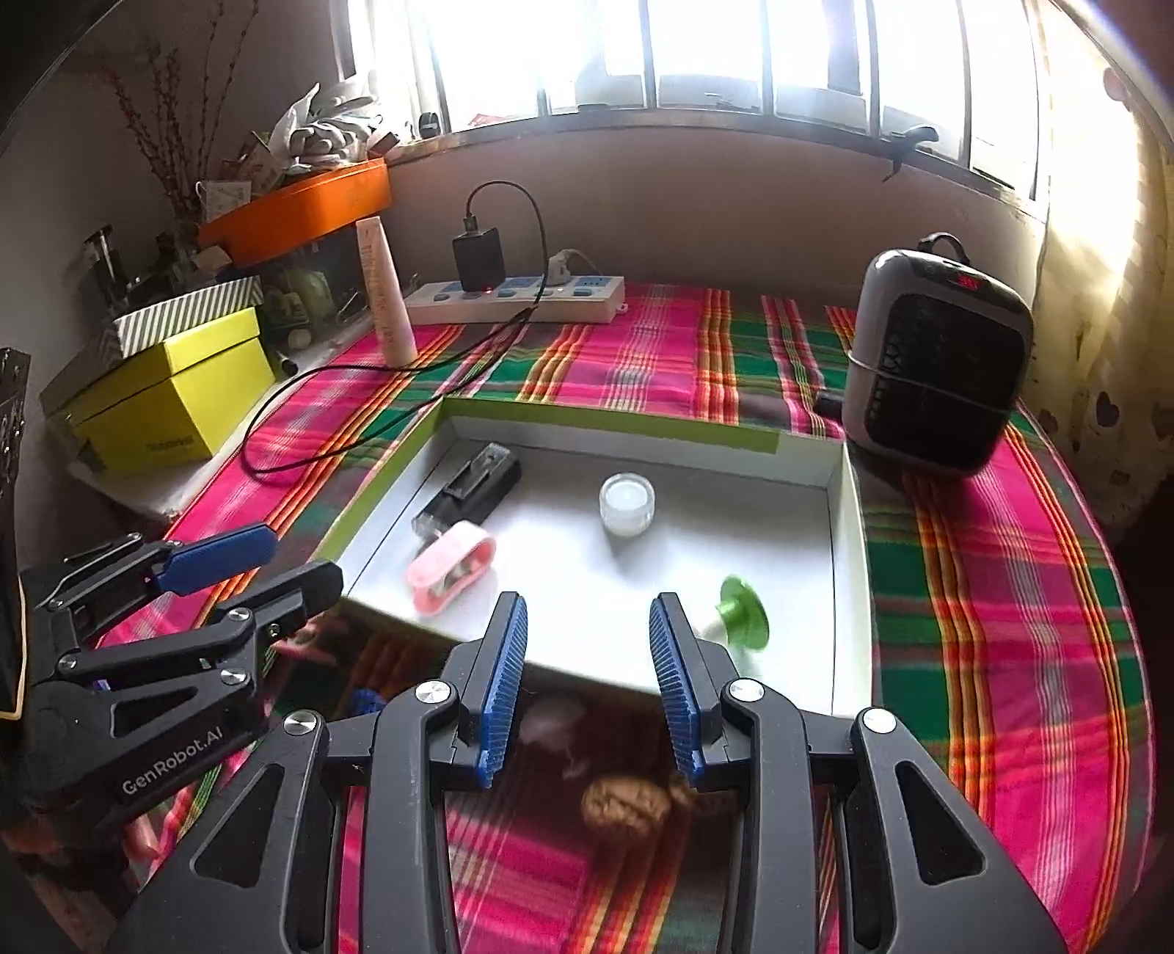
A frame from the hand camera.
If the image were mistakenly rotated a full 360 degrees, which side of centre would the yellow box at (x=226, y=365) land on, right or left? left
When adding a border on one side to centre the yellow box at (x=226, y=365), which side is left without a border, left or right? right
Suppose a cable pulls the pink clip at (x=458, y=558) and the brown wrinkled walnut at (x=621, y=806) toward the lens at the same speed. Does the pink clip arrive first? no
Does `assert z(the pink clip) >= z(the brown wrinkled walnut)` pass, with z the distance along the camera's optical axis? yes
